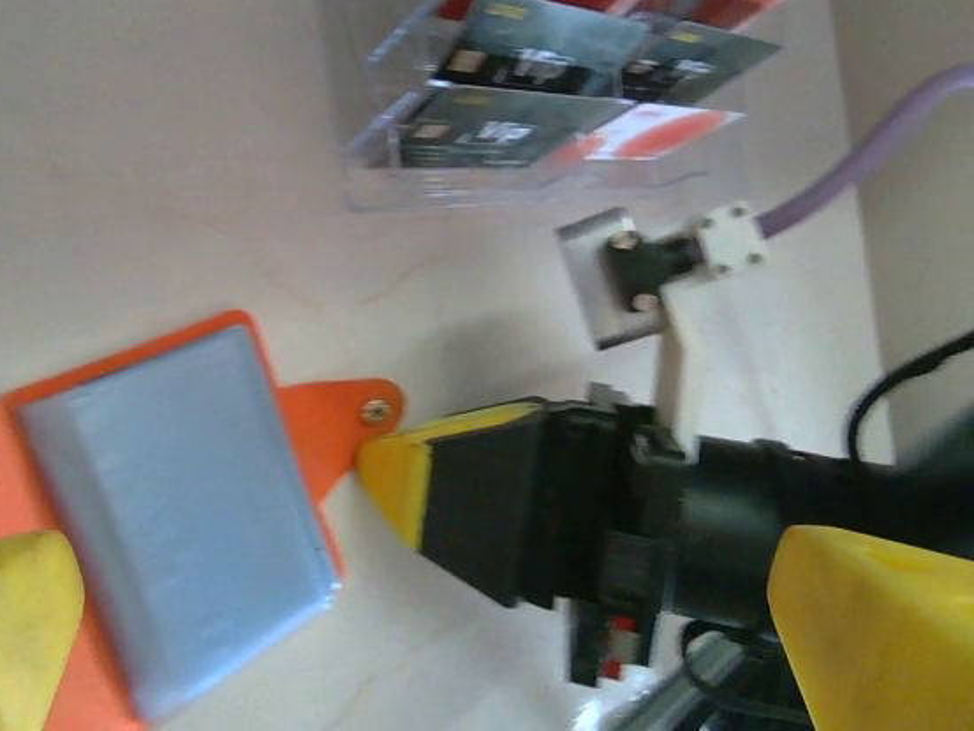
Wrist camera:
<question>Find the depth of the dark credit card at <525, 43>. A rough figure will do.</question>
<answer>0.23 metres</answer>
<question>Lining up with the dark credit card at <525, 43> — what's the left/right and up/down move for the gripper? A rough figure will do.</question>
<answer>right 0.04 metres and up 0.05 metres</answer>
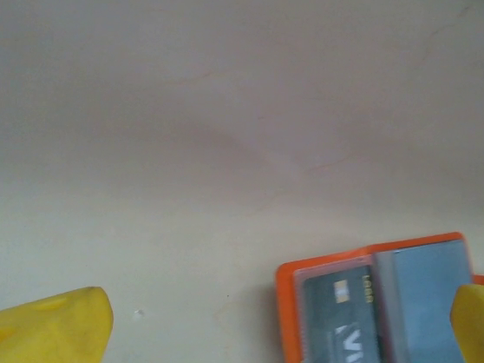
<question>Find the depth of the dark credit card. A rough figure will do.</question>
<answer>0.18 metres</answer>
<question>Lining up with the dark credit card — what's the left/right and up/down move for the gripper? A rough figure will do.</question>
<answer>right 0.03 metres and down 0.09 metres</answer>
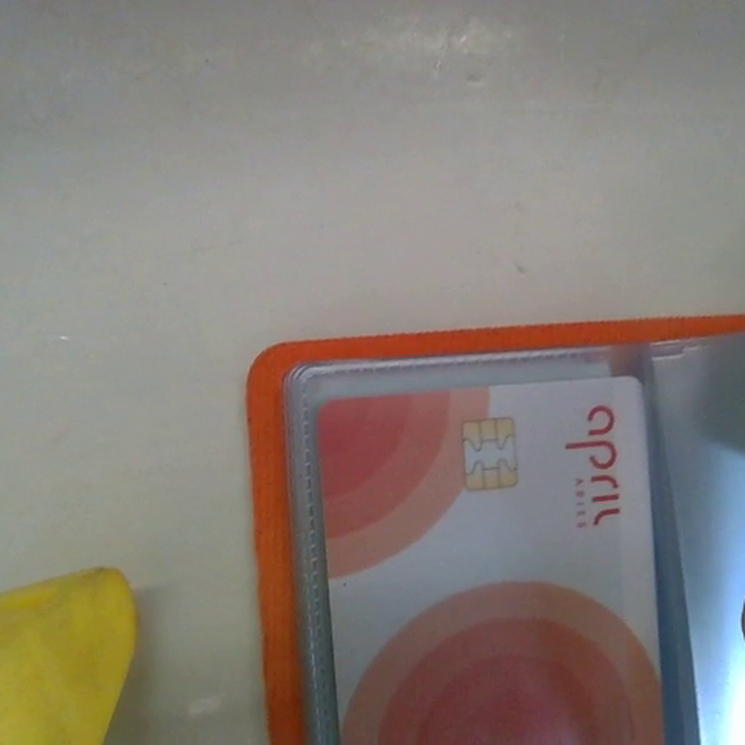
<question>Find the depth of the red-dot card at <491, 547>. A rough figure will do.</question>
<answer>0.10 metres</answer>
<question>Lining up with the red-dot card at <491, 547> — what's the left/right and up/down move for the gripper? A rough figure will do.</question>
<answer>right 0.01 metres and up 0.00 metres</answer>
